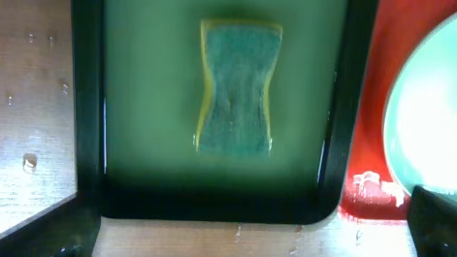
fingertip aim correction toward the sponge at (241, 43) ... 10 mm left; 10 mm up
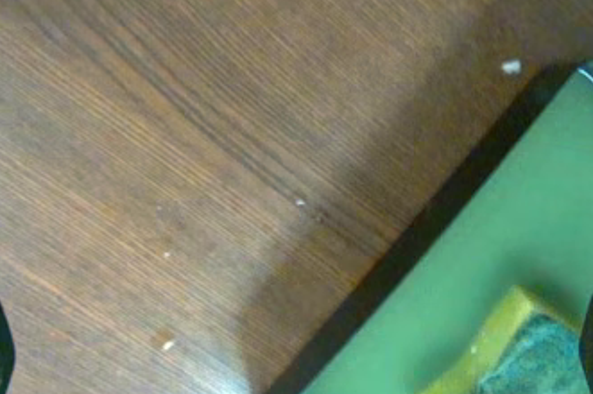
fingertip aim correction toward the sponge at (516, 369) ... 110 mm right; 170 mm down
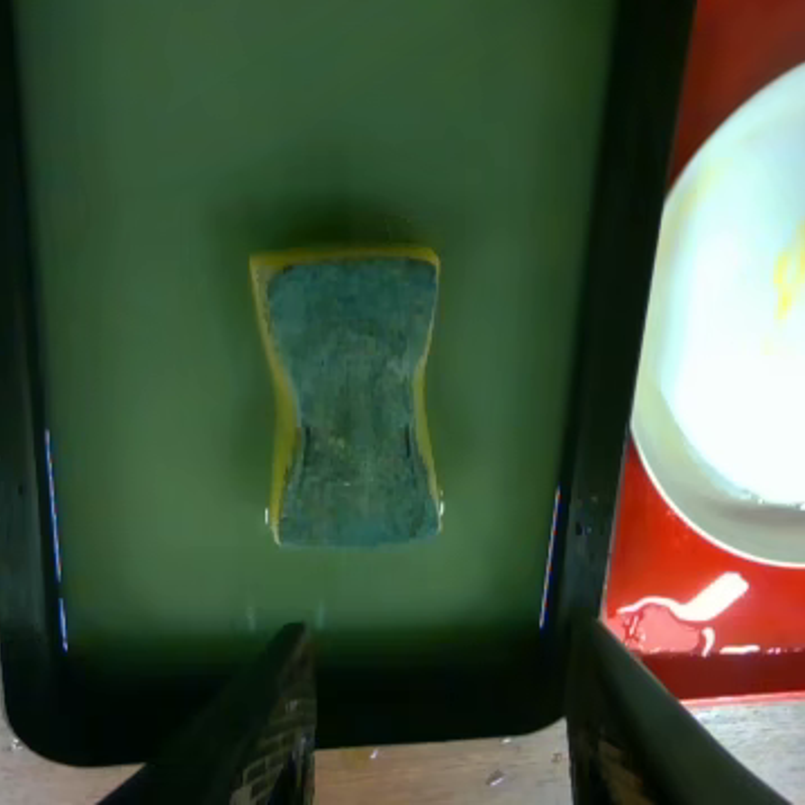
fingertip aim correction toward the sponge at (342, 297) ... 30 mm left; 6 mm up
